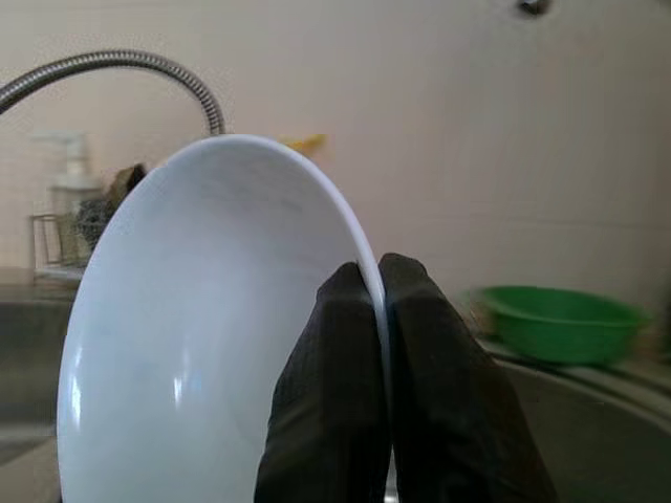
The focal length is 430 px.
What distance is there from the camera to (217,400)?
16.3cm

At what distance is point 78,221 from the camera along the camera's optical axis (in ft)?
1.674

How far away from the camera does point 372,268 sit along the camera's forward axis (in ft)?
0.262

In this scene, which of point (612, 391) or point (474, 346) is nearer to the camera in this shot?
point (474, 346)

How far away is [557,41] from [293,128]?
11.79 inches

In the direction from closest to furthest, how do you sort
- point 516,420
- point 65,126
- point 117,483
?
point 516,420 < point 117,483 < point 65,126

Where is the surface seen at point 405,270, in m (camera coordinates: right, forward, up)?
(0.014, 0.084, -0.005)

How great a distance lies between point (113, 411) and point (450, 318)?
14.3 cm

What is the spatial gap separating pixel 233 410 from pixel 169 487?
0.033m

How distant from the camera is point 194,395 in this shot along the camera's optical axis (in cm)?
16.4

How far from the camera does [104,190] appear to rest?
0.551 meters

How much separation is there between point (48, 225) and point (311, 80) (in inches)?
16.51

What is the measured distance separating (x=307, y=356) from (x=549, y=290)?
0.479m

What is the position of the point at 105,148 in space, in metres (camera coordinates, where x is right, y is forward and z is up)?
(-0.302, 0.552, 0.129)

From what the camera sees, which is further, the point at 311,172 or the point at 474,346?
the point at 311,172

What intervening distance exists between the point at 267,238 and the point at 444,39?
1.350 ft

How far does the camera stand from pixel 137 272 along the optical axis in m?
0.162

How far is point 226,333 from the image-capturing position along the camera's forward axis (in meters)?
0.166

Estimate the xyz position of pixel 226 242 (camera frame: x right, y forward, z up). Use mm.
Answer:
(-41, 159, 2)

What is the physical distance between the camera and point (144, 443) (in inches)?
6.12

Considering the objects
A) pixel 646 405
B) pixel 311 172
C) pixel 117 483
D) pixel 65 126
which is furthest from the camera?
pixel 65 126

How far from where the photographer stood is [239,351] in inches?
6.42
